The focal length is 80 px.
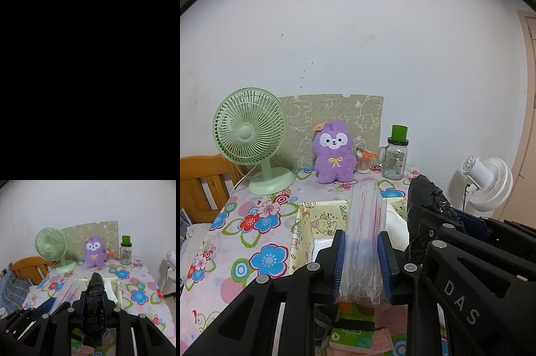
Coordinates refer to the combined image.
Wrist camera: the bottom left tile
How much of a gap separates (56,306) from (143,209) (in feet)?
2.360

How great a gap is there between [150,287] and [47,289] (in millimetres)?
553

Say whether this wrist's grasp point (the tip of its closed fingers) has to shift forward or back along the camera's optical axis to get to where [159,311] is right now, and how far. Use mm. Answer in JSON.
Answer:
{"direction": "forward", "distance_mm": 65}

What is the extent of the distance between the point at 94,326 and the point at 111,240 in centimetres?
59.1

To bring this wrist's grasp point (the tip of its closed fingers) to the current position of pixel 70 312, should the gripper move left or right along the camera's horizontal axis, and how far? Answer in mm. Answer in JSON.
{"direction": "left", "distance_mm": 27}

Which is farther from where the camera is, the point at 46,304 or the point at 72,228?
the point at 72,228

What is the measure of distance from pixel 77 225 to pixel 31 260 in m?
0.609

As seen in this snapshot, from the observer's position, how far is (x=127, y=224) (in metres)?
0.492

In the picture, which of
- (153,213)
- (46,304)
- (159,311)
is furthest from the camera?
(153,213)

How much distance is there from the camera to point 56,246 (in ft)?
1.401

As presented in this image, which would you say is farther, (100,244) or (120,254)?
(100,244)

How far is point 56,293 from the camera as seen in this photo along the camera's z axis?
1.306 ft

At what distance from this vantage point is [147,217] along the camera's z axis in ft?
1.372

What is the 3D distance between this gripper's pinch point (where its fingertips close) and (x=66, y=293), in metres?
0.047

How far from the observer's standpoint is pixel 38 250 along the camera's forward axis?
44.7 centimetres

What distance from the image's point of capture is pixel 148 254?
562mm

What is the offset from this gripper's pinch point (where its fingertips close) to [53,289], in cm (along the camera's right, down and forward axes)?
(-20.0, 7.3, 30.0)

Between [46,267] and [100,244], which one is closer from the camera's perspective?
[100,244]

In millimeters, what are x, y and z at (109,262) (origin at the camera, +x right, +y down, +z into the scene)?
(146, -37, 565)

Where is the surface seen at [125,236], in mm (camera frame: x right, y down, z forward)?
(217, -187, 430)

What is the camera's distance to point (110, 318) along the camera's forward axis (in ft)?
0.215

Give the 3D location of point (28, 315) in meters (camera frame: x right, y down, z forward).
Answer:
(-0.093, 0.070, 0.088)

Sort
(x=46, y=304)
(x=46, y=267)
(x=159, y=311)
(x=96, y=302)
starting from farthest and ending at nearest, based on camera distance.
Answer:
(x=46, y=267)
(x=159, y=311)
(x=46, y=304)
(x=96, y=302)

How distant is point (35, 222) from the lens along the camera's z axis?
55.6cm

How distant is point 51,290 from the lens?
1.388 ft

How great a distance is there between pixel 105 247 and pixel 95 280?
537 mm

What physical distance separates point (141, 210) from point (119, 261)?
438 millimetres
